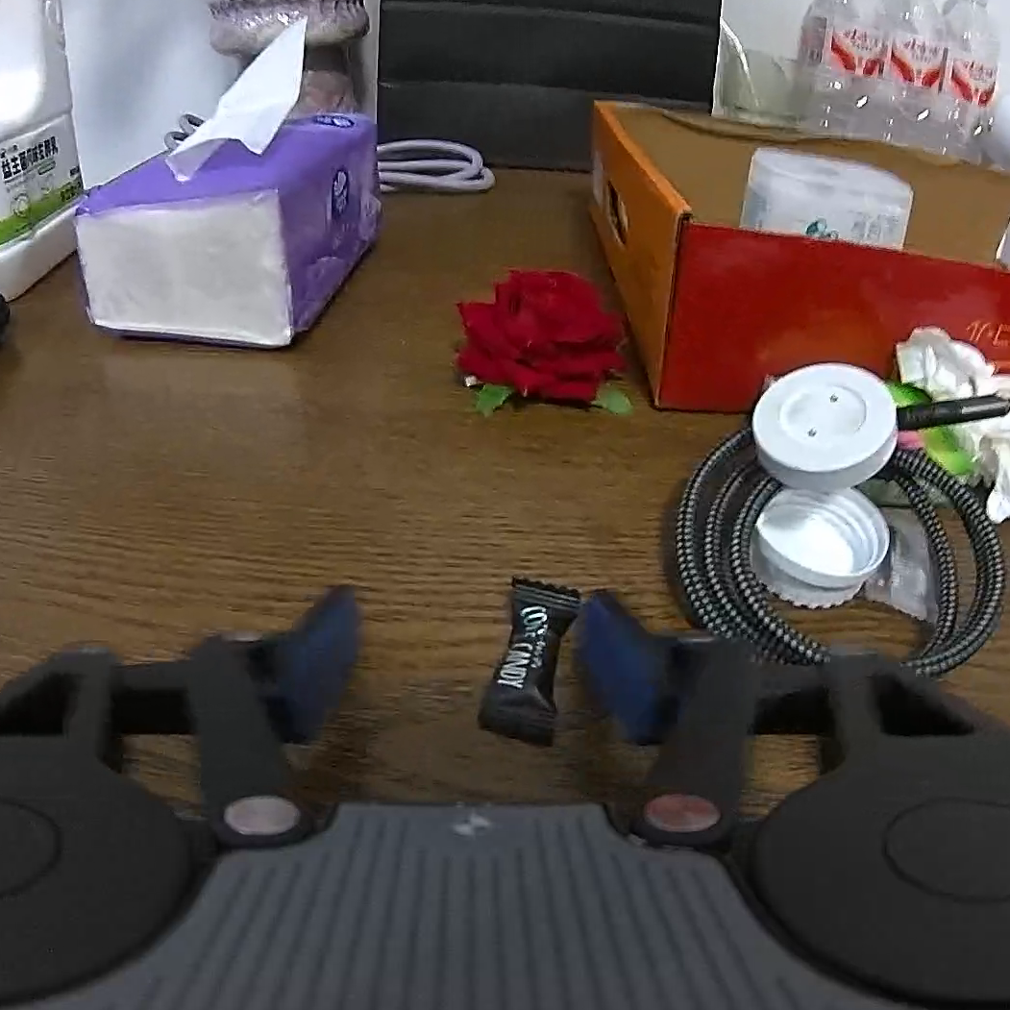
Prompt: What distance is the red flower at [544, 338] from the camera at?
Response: That's 0.24 m.

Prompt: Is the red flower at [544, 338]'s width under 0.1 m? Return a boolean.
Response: true

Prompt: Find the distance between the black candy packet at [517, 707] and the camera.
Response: The camera is 0.15 m from the black candy packet at [517, 707].

